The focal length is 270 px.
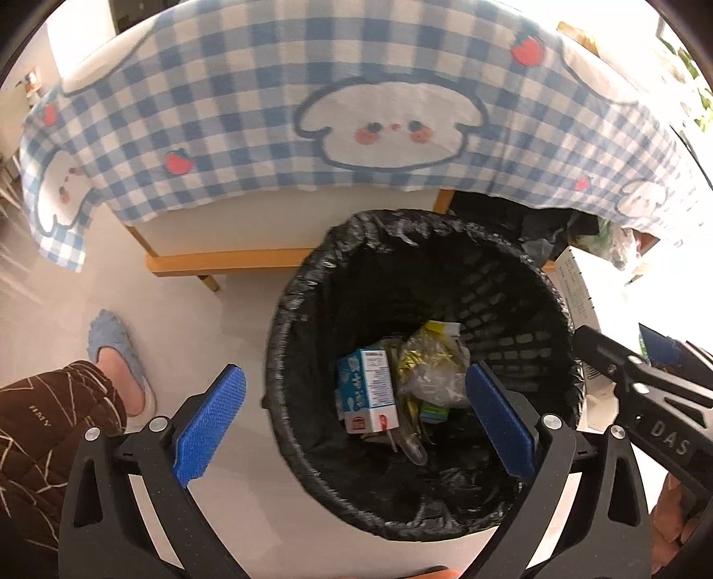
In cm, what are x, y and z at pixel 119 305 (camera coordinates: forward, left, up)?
(45.9, 53.9, -3.1)

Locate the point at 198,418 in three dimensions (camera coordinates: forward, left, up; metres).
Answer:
(0.069, 0.049, -0.039)

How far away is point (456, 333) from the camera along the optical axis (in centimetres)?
34.4

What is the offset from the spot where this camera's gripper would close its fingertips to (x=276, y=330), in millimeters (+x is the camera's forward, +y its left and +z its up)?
(65, 57, 7)

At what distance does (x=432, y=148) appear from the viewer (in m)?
0.17

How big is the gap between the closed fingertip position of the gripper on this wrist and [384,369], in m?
0.22

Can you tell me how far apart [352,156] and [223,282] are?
1.353 ft

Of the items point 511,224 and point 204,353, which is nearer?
point 511,224

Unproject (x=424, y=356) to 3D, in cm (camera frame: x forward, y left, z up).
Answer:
(33.9, -9.1, -8.3)

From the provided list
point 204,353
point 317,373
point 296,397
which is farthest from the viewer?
point 204,353

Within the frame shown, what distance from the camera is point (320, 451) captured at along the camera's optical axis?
19.0cm

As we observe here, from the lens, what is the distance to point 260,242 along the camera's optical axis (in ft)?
1.04

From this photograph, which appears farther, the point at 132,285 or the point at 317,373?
the point at 132,285

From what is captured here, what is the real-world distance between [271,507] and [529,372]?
1.416ft

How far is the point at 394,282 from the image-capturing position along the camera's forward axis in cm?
30.2

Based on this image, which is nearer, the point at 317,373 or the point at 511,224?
the point at 317,373

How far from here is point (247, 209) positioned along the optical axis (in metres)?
0.26

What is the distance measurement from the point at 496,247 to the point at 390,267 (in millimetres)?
109

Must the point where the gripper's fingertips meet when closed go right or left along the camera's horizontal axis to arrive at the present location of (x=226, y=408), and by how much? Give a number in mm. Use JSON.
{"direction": "left", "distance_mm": 48}

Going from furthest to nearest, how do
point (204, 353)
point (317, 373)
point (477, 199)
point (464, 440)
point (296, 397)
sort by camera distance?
point (204, 353) → point (477, 199) → point (464, 440) → point (317, 373) → point (296, 397)

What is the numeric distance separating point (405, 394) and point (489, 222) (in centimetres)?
25.1

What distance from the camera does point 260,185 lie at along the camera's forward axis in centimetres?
19.6

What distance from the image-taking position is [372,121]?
15.1 cm

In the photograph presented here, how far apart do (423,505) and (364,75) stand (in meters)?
0.29

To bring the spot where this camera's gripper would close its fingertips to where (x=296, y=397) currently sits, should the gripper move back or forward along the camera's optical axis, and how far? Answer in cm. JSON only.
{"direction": "forward", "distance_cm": 6.8}

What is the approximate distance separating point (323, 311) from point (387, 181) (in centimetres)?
12.4

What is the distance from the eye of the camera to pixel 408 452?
1.000 feet
